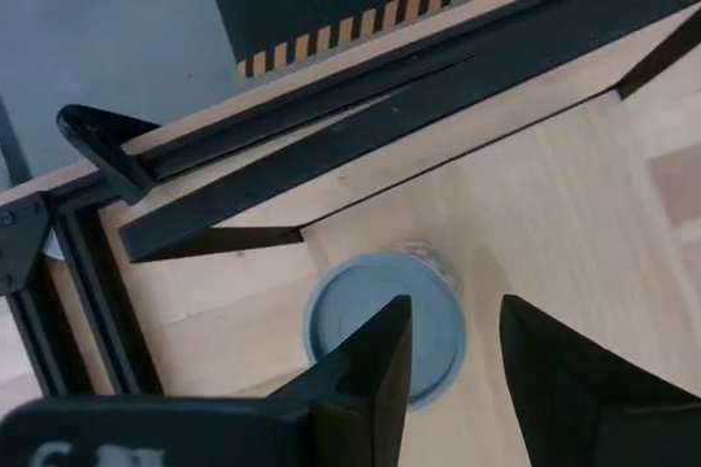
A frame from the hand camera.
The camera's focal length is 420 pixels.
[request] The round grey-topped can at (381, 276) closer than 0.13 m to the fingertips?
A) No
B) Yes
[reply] B
